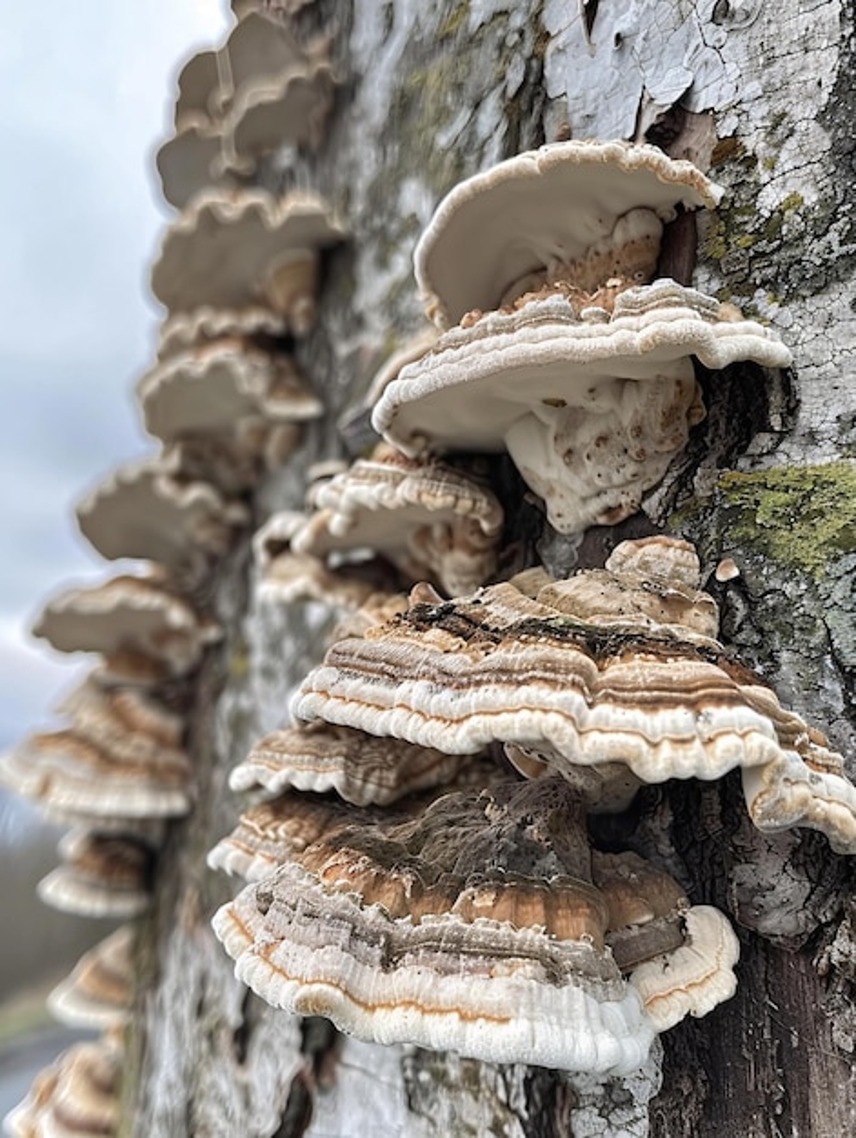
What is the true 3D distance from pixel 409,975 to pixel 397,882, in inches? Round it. 1 inch
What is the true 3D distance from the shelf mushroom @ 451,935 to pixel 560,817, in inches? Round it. 2 inches
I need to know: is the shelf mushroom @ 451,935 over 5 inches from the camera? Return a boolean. true
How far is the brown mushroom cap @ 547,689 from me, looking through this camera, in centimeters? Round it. 24 centimeters
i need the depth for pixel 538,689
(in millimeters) 238 millimeters
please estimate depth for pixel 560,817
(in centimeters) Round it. 29 centimeters
